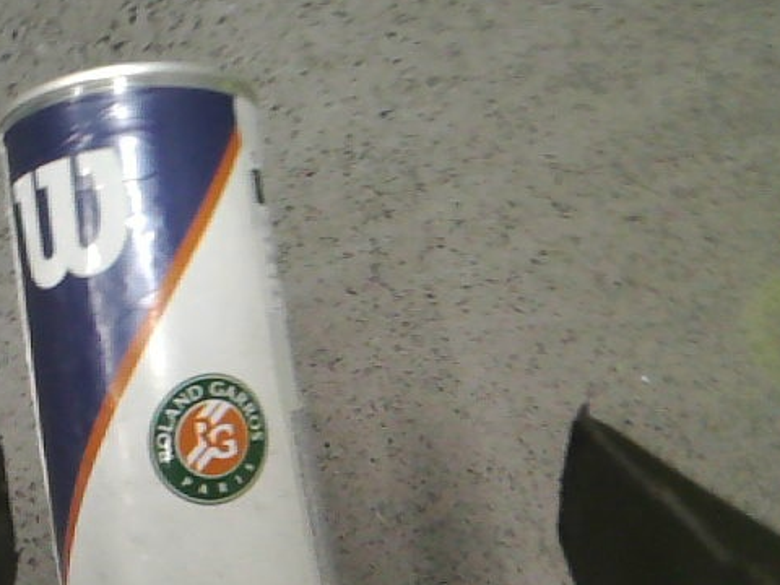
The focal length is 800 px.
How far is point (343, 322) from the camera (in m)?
0.28
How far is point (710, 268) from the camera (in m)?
0.34
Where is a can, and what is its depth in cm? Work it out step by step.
Position in the image: (192, 569)
Opposite edges: (36, 406), (292, 361)
Size in the image = sqrt((292 - 36)^2 + (406 - 361)^2) = 260 px
Real size ≈ 6.5 cm
Depth = focal length * real size / size in the image = 800 * 6.5 / 260 = 20.0 cm
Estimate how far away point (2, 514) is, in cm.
10.8
